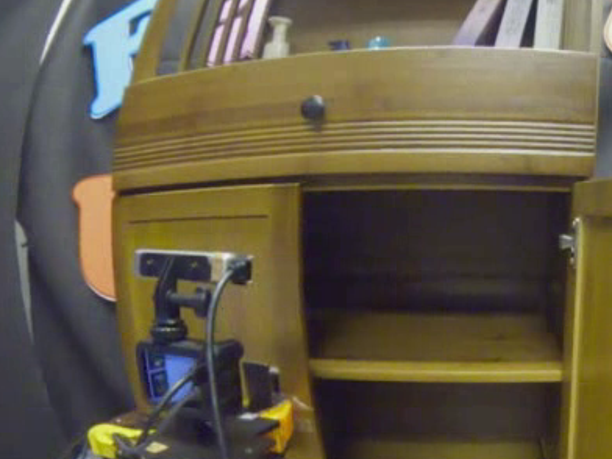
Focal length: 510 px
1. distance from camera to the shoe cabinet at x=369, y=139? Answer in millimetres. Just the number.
487
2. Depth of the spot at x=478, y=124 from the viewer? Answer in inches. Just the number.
17.8
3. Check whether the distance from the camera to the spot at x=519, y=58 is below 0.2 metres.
no
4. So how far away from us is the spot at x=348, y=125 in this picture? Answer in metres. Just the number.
0.495
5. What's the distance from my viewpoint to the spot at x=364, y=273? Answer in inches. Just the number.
33.9
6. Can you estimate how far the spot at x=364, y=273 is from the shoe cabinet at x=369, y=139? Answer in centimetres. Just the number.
42.1
